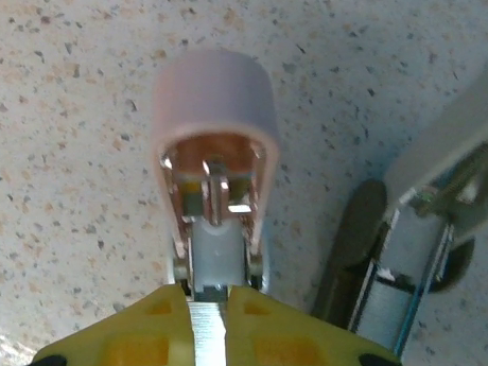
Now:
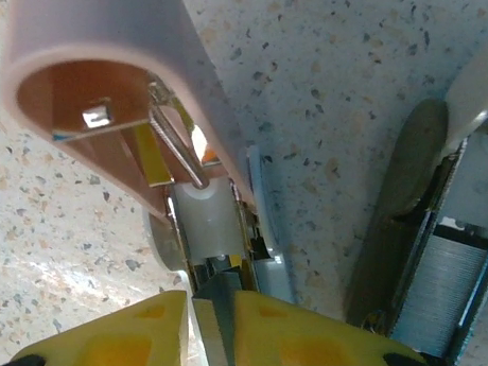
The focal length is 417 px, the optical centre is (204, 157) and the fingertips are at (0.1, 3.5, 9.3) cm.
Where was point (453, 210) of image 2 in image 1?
[389, 262]
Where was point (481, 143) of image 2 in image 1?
[407, 213]
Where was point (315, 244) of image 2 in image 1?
[280, 290]
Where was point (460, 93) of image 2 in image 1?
[394, 176]
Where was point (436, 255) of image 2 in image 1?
[378, 297]
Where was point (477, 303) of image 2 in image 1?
[406, 338]
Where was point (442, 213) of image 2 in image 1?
[382, 264]
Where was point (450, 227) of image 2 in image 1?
[386, 276]
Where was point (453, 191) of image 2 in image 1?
[389, 247]
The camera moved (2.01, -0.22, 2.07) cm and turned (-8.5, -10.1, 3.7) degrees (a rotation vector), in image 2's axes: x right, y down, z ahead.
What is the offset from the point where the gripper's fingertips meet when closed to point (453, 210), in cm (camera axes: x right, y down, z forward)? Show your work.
Match in image 1: (389, 262)
Lens distortion: small
Without the rotation = (389, 262) rotated by (8.5, 10.1, -3.7) degrees = (484, 190)
Shift in x = 484 - 453 = 31 px
Pixels from centre = 484 - 204 = 280 px
Depth = (focal length * move right - pixels from centre * move ahead) / shift = (417 * 2.01 - 280 * 2.07) / 31 = (838.17 - 579.6) / 31 = 258.57 / 31 = 8.3 cm
Right of the camera = (x - centre x) * depth / focal length = (453 - 204) * 8.3 / 417 = 5.0 cm
Down from the camera = (y - centre y) * depth / focal length = (210 - 157) * 8.3 / 417 = 1.1 cm
From the fingertips = (right, down, depth) - fingertips = (5.0, 1.1, 8.3) - (0.1, 3.5, 9.3) = (4.9, -2.4, -1.0) cm
If I closed now, would that point be between the fingertips? no
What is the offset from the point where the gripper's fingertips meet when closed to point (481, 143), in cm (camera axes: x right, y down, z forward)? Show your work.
Match in image 1: (407, 213)
Lens distortion: small
Without the rotation = (407, 213) rotated by (8.5, 10.1, -3.7) degrees = (507, 136)
Shift in x = 507 - 481 = 26 px
Pixels from centre = 507 - 204 = 303 px
Depth = (focal length * move right - pixels from centre * move ahead) / shift = (417 * 2.01 - 303 * 2.07) / 26 = (838.17 - 627.21) / 26 = 210.96 / 26 = 8.1 cm
Right of the camera = (x - centre x) * depth / focal length = (481 - 204) * 8.1 / 417 = 5.4 cm
Down from the camera = (y - centre y) * depth / focal length = (143 - 157) * 8.1 / 417 = -0.3 cm
From the fingertips = (right, down, depth) - fingertips = (5.4, -0.3, 8.1) - (0.1, 3.5, 9.3) = (5.3, -3.8, -1.2) cm
If I closed now, would that point be between the fingertips? no
